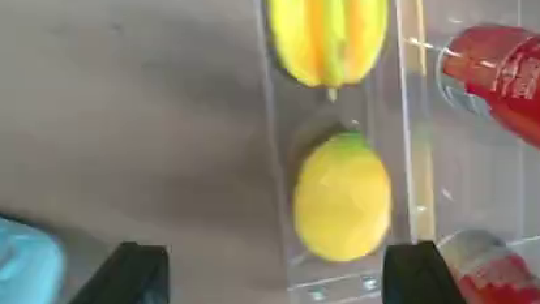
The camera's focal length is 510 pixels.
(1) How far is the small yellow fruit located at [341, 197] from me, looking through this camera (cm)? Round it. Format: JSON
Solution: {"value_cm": 31}
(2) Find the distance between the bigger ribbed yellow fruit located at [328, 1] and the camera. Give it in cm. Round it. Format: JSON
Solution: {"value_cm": 28}
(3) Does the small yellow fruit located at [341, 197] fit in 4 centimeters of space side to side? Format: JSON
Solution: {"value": false}
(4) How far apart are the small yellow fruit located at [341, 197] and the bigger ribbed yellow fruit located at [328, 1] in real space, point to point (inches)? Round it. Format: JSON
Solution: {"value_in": 5}
